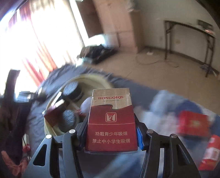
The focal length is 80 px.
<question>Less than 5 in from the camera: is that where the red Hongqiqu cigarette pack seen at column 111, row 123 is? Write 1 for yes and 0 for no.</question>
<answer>1</answer>
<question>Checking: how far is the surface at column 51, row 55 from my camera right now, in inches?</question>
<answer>39.2 in</answer>
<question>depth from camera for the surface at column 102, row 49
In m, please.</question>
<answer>1.529 m</answer>
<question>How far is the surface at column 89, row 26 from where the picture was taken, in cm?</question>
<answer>128.7 cm</answer>
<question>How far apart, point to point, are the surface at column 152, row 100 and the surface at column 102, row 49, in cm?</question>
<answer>159.4 cm</answer>
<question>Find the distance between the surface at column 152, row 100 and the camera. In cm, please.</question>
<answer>23.3 cm</answer>
